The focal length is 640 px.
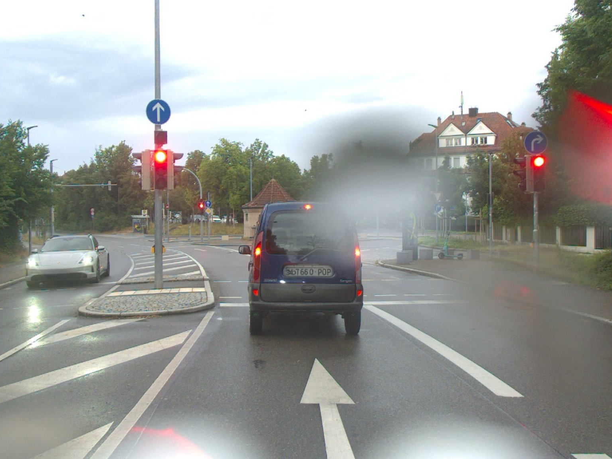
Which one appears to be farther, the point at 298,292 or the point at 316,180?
the point at 316,180

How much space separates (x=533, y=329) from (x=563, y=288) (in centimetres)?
586

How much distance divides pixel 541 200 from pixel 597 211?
3.89m

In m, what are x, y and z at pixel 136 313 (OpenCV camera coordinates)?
(-2.90, 1.36, 11.04)

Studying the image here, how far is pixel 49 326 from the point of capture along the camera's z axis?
1059cm

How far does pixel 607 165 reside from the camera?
662 inches

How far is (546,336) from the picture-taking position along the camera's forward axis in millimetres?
9258

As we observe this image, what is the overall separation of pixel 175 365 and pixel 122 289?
961 cm

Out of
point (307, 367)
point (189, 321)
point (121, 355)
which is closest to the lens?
point (121, 355)

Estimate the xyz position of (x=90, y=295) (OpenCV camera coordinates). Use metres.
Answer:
(-5.14, 1.49, 15.41)

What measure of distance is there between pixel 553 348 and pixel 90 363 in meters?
5.79

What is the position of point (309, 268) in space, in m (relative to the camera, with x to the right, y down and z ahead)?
(0.04, 0.50, 8.75)

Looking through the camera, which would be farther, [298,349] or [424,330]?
[424,330]

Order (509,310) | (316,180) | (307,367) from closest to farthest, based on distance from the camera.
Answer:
(307,367) → (509,310) → (316,180)

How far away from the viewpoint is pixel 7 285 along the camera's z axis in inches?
746

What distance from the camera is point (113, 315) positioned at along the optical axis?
11052 mm

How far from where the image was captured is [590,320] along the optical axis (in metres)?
10.7

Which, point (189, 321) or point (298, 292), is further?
point (189, 321)

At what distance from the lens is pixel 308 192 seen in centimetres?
7937

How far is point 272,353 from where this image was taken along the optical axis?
25.7 feet

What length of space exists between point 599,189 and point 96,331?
14187 millimetres

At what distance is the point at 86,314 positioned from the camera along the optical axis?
37.3 ft

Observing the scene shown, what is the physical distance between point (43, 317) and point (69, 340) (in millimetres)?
3053
